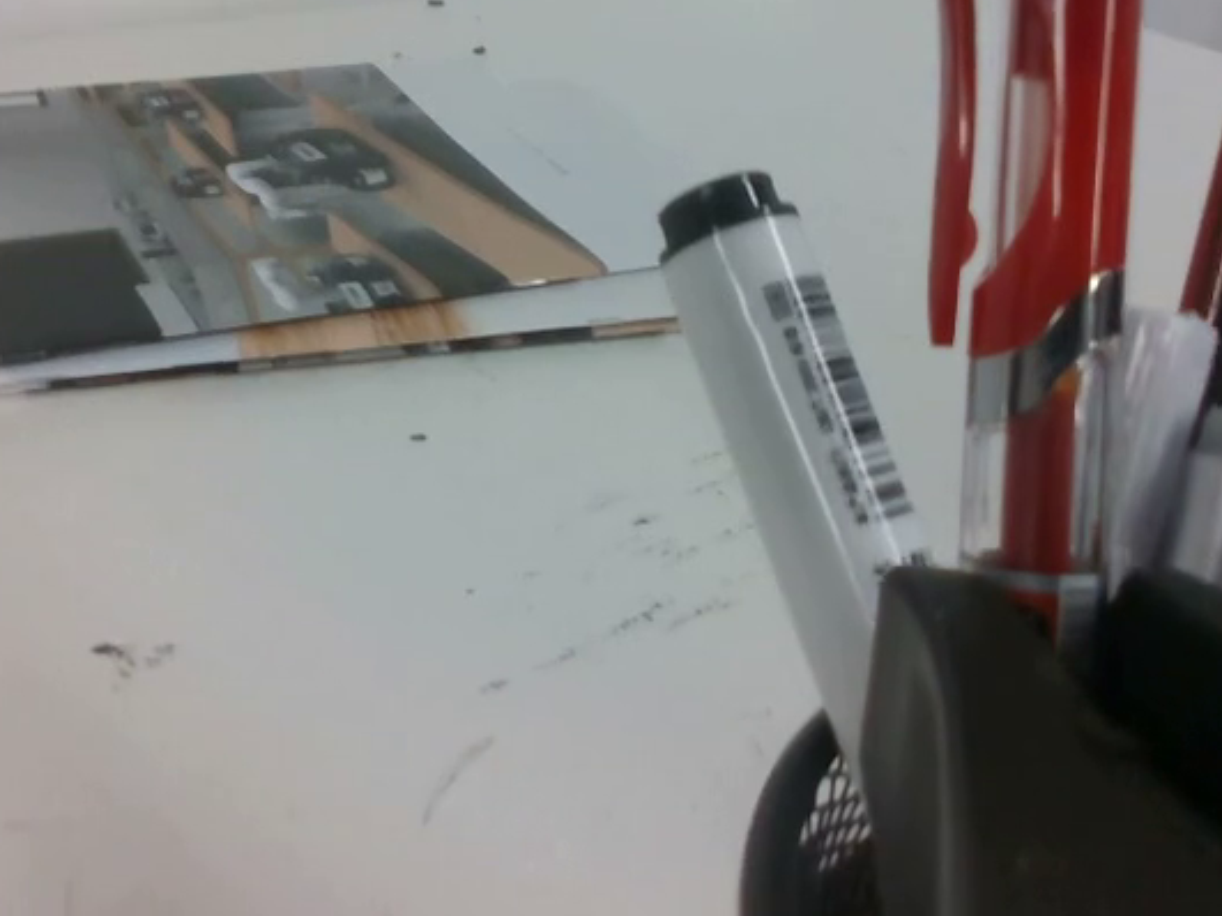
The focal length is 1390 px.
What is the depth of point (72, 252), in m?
0.481
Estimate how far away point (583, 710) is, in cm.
30.4
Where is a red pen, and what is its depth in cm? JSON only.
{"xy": [1027, 495], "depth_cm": 11.3}
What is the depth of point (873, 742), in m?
0.113
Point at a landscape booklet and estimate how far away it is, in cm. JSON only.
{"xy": [304, 212], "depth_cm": 52.7}
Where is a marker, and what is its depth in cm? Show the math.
Position in the image: (836, 523)
Edges: (744, 486), (881, 434)
Size in the image = sqrt((881 - 744)**2 + (486 - 434)**2) = 147 px
True size ~ 1.6 cm
Distance = focal length * true size / size in the image = 1390 * 1.6 / 147 = 15.1 cm
